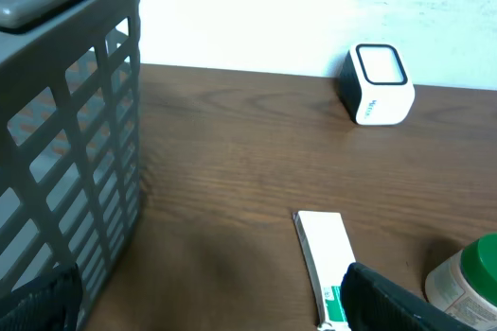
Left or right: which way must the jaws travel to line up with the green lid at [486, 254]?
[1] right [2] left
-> [1] right
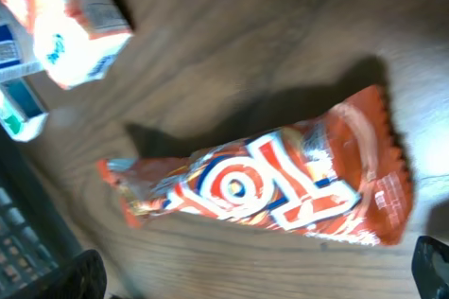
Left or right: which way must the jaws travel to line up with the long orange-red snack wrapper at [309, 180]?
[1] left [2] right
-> [2] right
